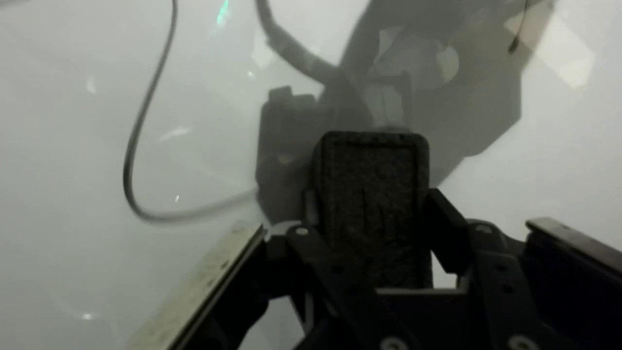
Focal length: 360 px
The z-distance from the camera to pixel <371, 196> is 14.6 cm.
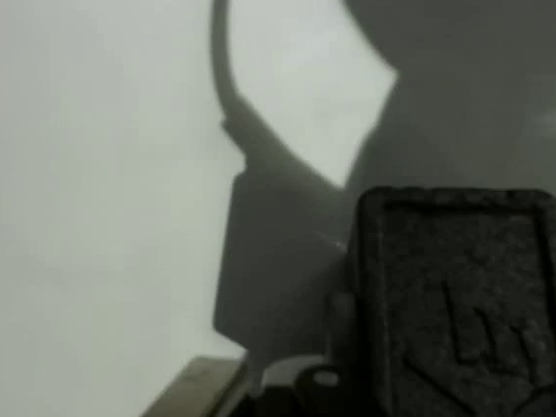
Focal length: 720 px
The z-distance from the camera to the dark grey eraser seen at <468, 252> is 15.7 cm.
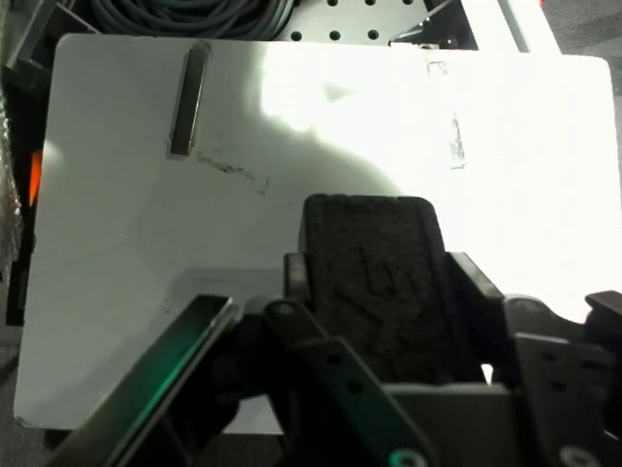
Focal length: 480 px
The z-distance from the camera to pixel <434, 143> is 24.9 cm.
